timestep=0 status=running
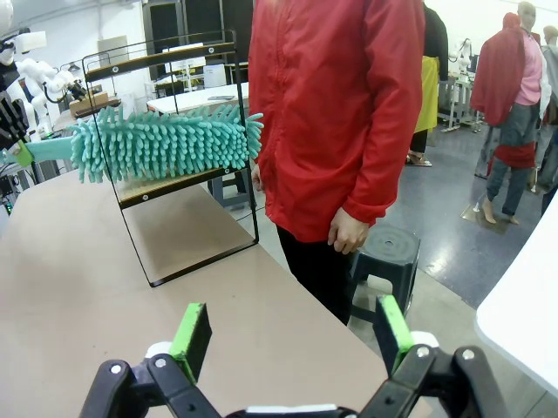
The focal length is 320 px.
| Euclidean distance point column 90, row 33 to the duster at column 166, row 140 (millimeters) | 6065 |
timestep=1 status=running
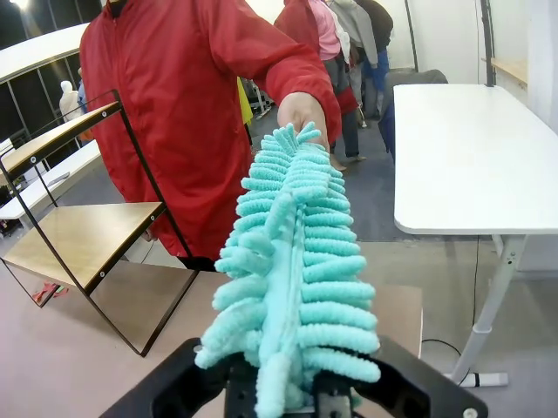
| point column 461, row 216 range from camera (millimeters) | 539 |
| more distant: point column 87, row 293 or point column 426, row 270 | point column 426, row 270 |
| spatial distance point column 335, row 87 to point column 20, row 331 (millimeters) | 2373 |
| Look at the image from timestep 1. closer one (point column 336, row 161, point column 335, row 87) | point column 335, row 87 |
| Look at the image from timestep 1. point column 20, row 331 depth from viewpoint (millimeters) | 530 |
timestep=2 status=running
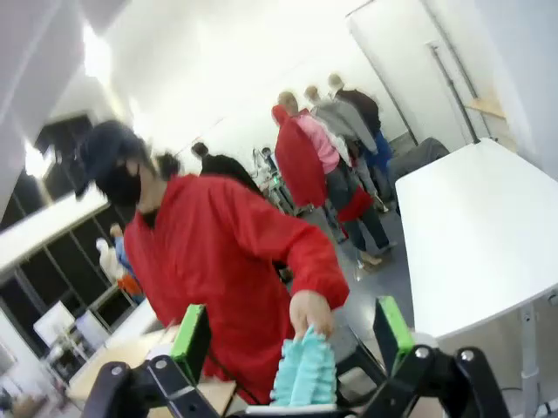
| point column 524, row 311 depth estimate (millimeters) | 600 |
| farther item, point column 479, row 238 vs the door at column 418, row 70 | door at column 418, row 70 |
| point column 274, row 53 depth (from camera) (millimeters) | 4447 |
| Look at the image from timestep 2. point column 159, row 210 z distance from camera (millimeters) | 804 |
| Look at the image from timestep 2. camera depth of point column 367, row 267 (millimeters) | 2732 |
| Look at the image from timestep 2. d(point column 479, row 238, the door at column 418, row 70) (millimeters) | 3140 |
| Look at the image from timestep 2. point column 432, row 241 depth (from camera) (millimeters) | 941 |
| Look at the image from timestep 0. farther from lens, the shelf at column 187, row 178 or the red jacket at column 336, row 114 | red jacket |
